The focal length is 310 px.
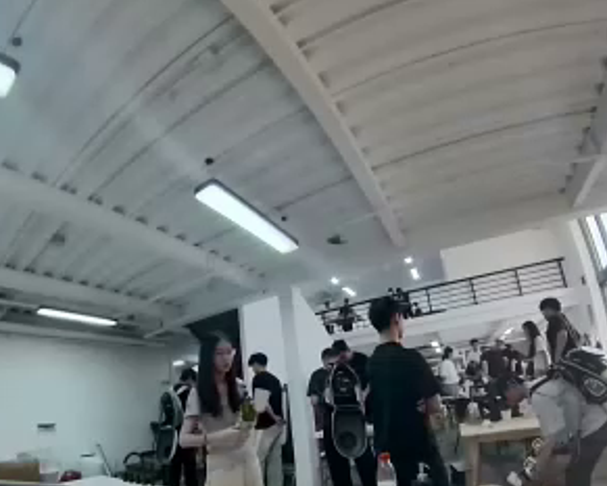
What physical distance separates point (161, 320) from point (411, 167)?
13.657ft

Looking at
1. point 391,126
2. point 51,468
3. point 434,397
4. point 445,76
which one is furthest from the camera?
point 51,468

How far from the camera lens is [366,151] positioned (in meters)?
2.540

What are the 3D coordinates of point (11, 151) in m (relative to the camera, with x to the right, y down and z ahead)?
(-1.945, -0.796, 1.734)

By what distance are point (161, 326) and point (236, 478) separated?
13.078 feet

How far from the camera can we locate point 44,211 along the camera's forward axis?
2.139 meters

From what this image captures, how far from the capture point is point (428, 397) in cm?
148.7

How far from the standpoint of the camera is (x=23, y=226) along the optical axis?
2.379 meters

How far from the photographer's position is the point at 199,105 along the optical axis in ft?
6.360

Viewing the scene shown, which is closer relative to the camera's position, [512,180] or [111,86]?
[111,86]

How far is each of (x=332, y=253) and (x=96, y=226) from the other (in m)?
2.647

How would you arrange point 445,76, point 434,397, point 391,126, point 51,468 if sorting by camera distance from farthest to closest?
point 51,468, point 391,126, point 445,76, point 434,397

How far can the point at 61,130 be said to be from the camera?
1774 millimetres

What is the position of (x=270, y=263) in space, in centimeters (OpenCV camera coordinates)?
(-42.2, 25.8, 405.9)

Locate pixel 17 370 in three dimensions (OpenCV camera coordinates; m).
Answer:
(-4.126, 1.539, 3.197)

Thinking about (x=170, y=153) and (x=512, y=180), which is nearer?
(x=170, y=153)

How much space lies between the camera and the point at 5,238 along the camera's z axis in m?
2.417

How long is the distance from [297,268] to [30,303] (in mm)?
3704

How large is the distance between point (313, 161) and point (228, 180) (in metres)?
0.692

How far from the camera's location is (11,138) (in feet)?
5.454

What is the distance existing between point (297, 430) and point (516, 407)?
250.3cm

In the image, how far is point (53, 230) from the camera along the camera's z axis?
8.381 feet

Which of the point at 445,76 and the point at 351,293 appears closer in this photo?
the point at 445,76
